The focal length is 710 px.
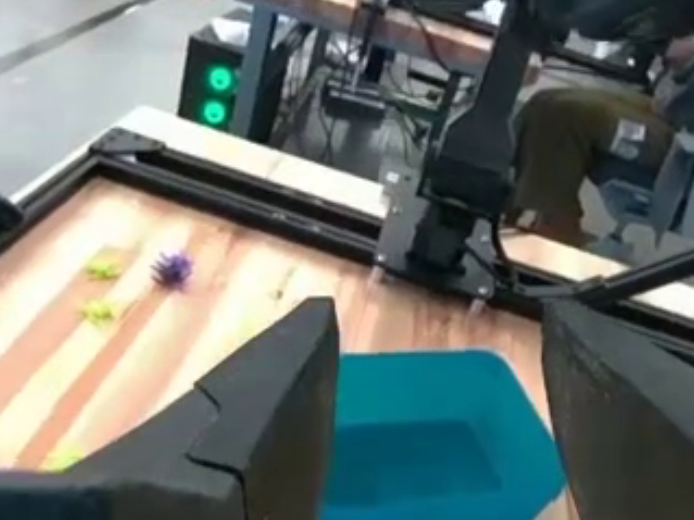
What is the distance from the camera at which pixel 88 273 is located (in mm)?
623

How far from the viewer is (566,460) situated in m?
0.096

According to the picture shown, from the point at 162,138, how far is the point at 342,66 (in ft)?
7.262

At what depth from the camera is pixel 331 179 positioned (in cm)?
85.5

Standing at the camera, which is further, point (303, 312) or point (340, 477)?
point (340, 477)

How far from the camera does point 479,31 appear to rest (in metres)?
1.676

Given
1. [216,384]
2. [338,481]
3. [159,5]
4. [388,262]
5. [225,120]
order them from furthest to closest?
1. [159,5]
2. [225,120]
3. [388,262]
4. [338,481]
5. [216,384]

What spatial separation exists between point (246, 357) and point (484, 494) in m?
0.414

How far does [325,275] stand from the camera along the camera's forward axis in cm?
71.2

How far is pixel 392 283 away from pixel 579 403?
25.03 inches

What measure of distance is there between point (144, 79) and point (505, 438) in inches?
116.49

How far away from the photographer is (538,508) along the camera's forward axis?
487 millimetres

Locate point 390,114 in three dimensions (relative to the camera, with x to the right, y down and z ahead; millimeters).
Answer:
(183, -606, 2890)

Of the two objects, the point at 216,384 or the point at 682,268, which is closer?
the point at 216,384

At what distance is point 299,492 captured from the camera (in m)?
0.078

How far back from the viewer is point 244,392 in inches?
2.92

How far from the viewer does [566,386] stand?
93 mm

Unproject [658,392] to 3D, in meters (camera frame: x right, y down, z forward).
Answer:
(0.033, 0.014, 0.073)

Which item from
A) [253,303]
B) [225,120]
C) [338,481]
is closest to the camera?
[338,481]

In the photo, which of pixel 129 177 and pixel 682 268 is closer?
pixel 682 268

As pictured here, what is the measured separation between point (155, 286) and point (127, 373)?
10.8 centimetres

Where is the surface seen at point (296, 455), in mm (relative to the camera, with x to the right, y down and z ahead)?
(-5, 20, 76)

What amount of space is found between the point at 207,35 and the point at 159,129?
153.2cm
